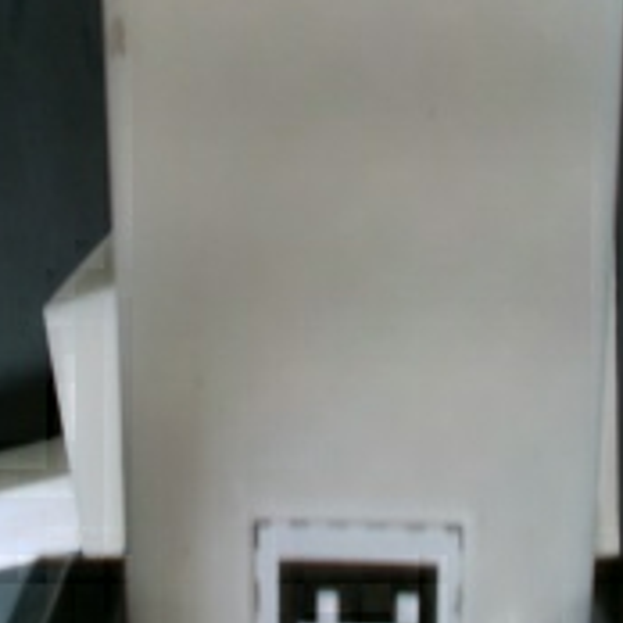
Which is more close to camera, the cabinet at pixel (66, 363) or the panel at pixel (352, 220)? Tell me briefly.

Looks like the panel.

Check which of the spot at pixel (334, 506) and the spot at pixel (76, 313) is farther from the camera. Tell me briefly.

Probably the spot at pixel (76, 313).

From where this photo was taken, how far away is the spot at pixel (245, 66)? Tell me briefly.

It's roughly 6.4 centimetres from the lens.

